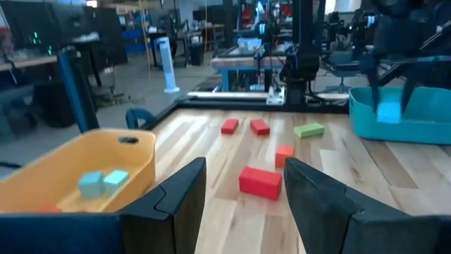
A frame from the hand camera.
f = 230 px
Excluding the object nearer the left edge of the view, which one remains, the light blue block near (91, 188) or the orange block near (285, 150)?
the orange block
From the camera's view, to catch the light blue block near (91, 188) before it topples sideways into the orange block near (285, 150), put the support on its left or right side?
right
